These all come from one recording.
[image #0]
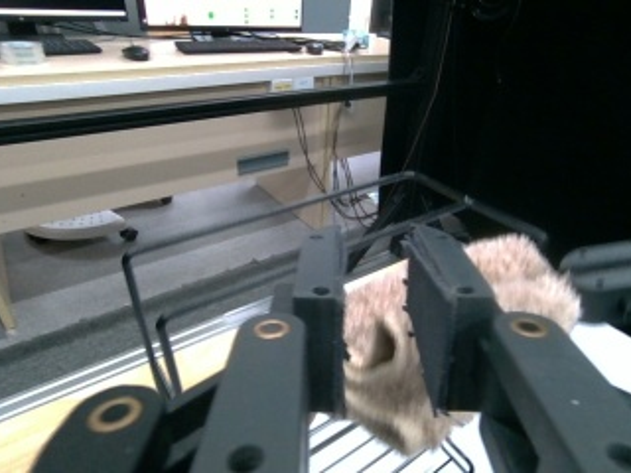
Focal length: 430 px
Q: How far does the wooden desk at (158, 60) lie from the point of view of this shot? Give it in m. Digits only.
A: 1.30
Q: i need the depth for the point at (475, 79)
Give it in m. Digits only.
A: 1.40
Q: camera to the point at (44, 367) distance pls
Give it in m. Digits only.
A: 1.24
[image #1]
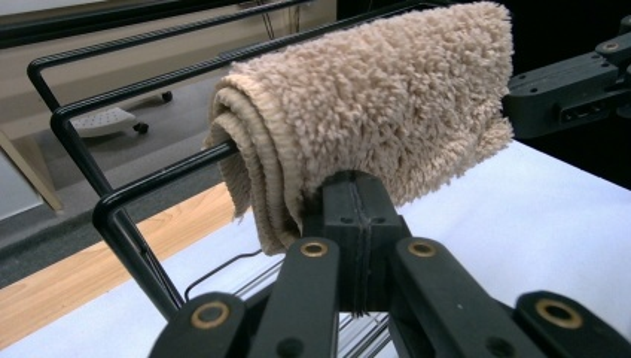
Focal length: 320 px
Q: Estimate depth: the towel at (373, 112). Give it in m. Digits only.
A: 0.11
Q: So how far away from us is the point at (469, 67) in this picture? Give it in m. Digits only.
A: 0.13
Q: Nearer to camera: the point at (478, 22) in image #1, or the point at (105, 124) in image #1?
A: point at (478, 22) in image #1
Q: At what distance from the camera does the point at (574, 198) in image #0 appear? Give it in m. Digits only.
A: 1.23
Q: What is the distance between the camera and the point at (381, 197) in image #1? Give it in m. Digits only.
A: 0.09
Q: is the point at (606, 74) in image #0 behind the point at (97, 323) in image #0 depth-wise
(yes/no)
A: no
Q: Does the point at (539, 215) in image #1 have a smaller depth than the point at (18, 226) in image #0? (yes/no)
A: yes
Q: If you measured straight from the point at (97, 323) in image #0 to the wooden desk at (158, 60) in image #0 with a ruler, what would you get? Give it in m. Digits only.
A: 0.85
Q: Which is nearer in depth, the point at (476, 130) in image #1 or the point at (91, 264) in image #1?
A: point at (476, 130) in image #1
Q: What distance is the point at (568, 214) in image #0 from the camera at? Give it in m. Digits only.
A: 1.25
